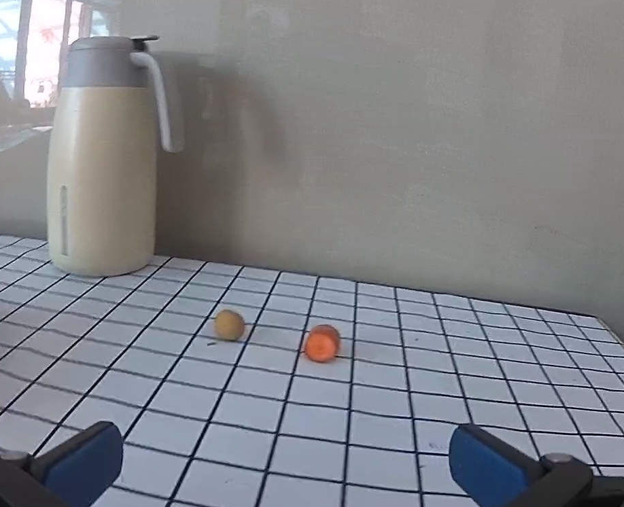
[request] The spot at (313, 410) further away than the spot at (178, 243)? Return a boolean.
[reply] False
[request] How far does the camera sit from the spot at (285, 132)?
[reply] 24.2 inches
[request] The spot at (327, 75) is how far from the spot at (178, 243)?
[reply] 11.5 inches
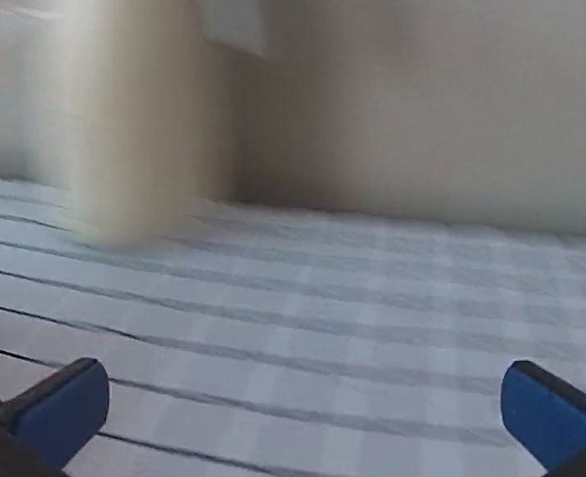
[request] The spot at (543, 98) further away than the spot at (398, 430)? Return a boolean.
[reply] True
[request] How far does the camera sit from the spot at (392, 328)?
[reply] 14.4 inches
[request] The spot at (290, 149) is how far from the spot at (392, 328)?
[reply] 8.4 inches
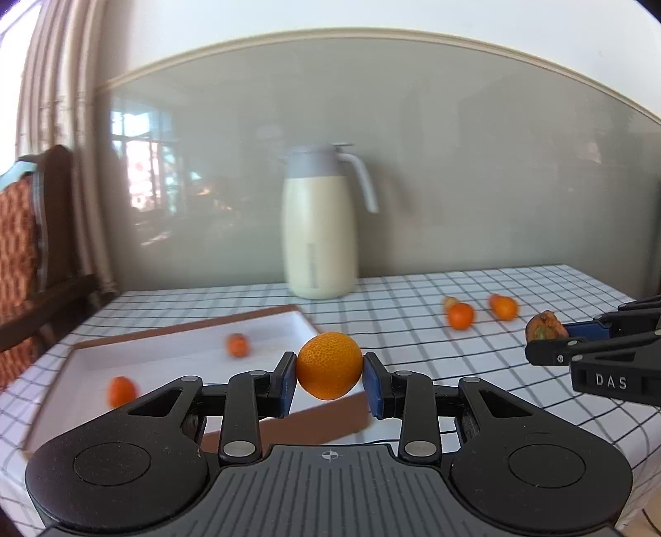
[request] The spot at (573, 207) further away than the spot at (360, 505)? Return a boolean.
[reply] True
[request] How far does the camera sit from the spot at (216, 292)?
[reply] 24.2 inches
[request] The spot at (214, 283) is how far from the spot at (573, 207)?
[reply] 37.7 inches
